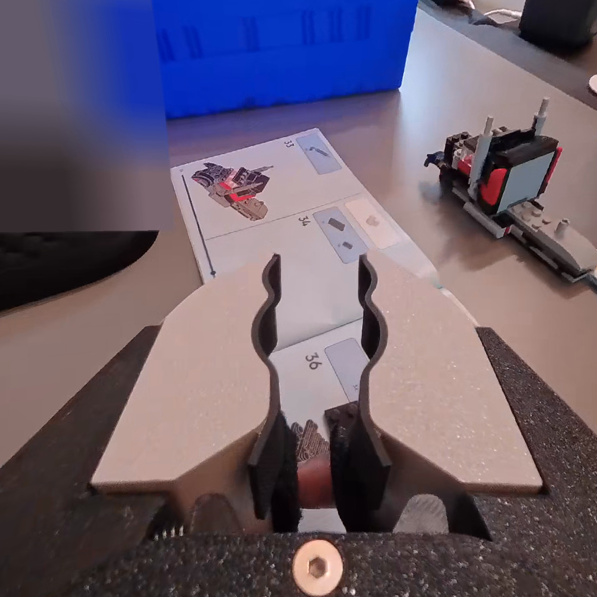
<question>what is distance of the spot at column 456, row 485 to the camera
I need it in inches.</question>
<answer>Looking through the camera, the spot at column 456, row 485 is about 2.5 in away.</answer>
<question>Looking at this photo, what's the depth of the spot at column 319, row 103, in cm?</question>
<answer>The spot at column 319, row 103 is at a depth of 37.9 cm.</answer>
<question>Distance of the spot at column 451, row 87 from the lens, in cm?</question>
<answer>In camera coordinates, the spot at column 451, row 87 has a depth of 37.6 cm.</answer>
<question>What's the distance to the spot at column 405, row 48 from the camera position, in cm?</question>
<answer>In camera coordinates, the spot at column 405, row 48 has a depth of 34.9 cm.</answer>
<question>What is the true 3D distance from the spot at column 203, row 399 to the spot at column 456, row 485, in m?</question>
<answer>Going straight from the spot at column 203, row 399 to the spot at column 456, row 485 covers 0.046 m.</answer>
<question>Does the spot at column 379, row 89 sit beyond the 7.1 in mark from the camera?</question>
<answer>Yes</answer>
